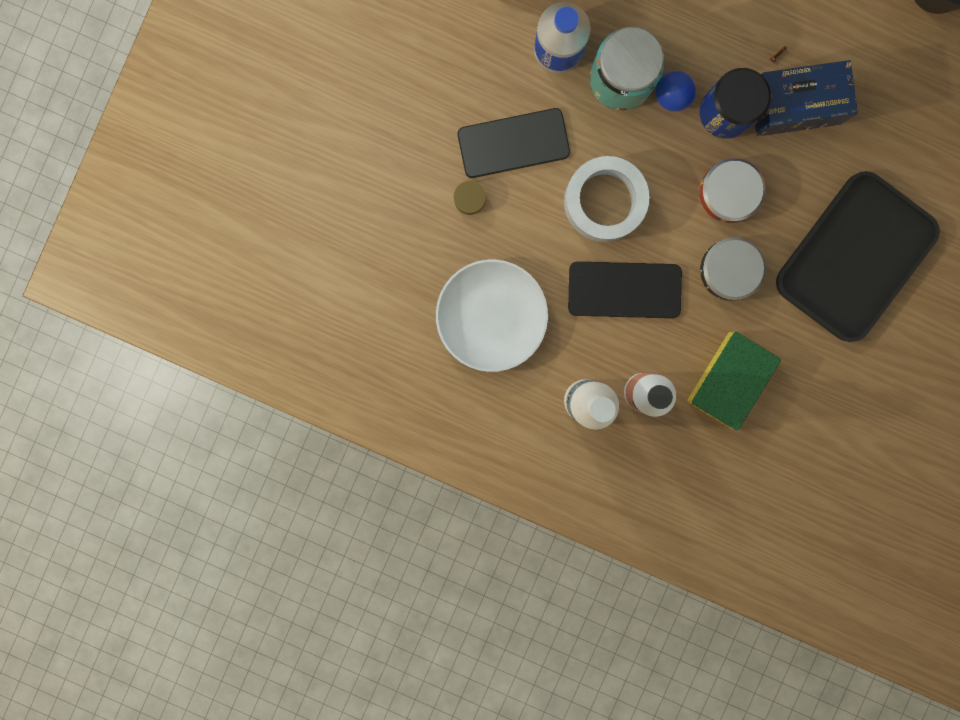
**how far away is the spot at pixel (902, 200) from the camera in this shot
Measure in meters.**
1.64 m

**Work out how far the sponge @ (734, 380) is from the camera's viewpoint. Measure in meters.**
1.61 m

**As seen in the photo, which lies farther from the camera: the spot at pixel (582, 122) or the spot at pixel (78, 68)?**
the spot at pixel (78, 68)

**depth from camera for the box @ (808, 98)
Measure in meters.**
1.57 m

**Compute the depth of the bottle @ (650, 394) in camera coordinates. Measure in meters.**
1.50 m

**Work out how far the spot at pixel (655, 218) is from the camera's viewpoint. Measure in meters.**
1.65 m

